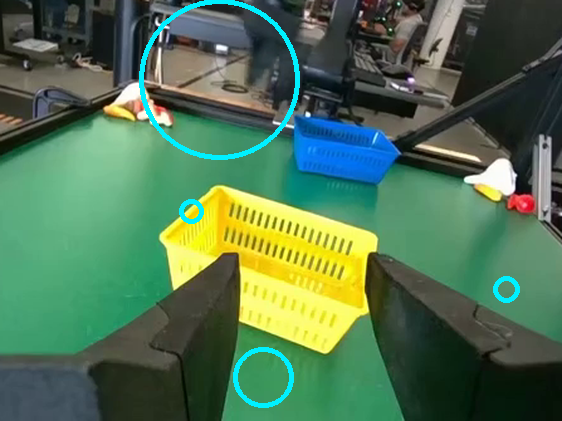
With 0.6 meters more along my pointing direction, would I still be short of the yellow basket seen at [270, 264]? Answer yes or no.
no
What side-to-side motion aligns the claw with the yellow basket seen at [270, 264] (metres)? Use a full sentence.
Seen from the wrist camera, the yellow basket seen at [270, 264] is offset from the fingertips by 0.008 meters left.
